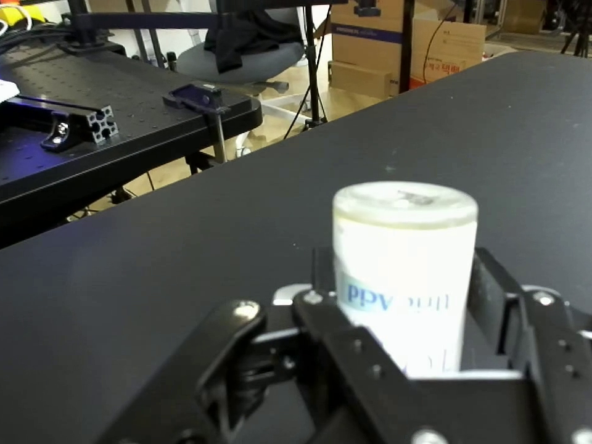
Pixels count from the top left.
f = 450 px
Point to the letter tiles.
I can't see the letter tiles here.
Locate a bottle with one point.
404,246
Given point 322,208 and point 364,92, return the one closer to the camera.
Point 322,208.
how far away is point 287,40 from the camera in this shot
204.2 centimetres.
